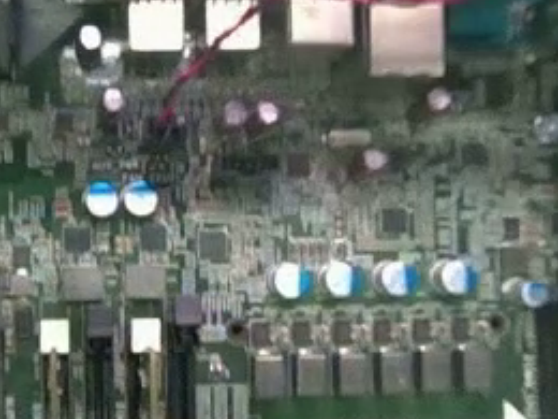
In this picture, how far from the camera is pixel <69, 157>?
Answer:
205mm
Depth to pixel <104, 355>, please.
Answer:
201mm
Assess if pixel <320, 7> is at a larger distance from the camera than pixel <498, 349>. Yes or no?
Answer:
no
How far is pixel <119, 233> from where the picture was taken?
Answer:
207mm
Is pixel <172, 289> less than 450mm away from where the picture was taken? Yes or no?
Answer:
yes
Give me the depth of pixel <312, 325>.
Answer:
217mm
